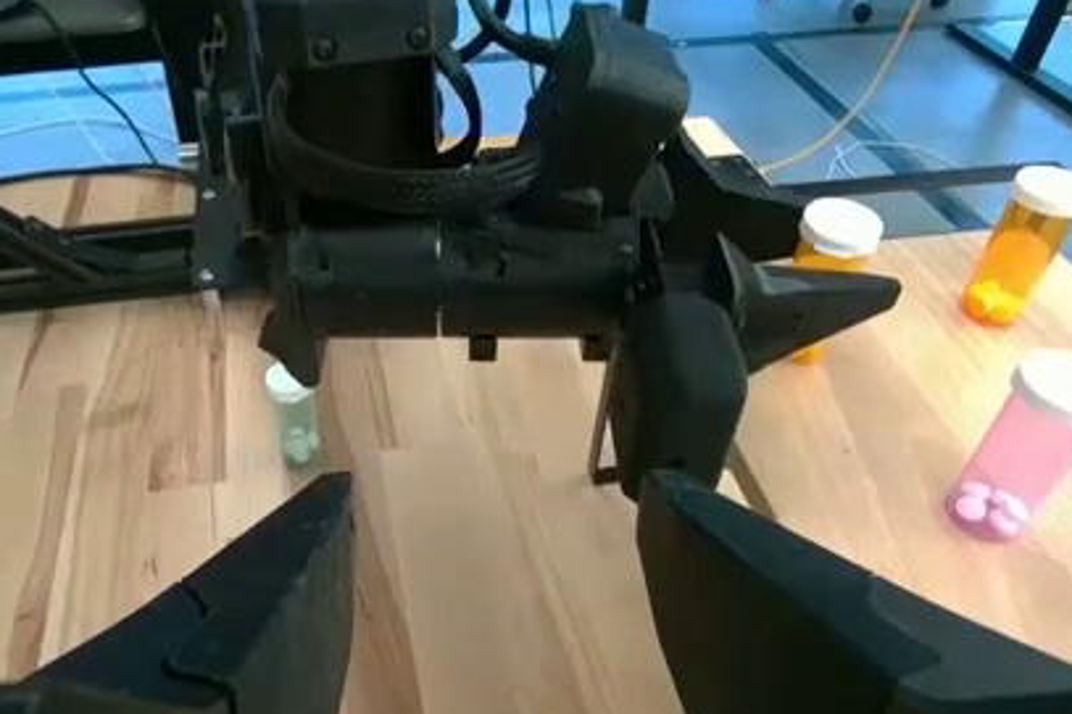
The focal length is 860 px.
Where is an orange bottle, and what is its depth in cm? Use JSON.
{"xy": [1054, 196], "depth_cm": 31.5}
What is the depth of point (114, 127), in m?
0.828
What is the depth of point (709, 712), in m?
0.085
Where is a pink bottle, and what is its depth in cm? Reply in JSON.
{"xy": [1065, 401], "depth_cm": 23.7}
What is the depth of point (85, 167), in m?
0.754
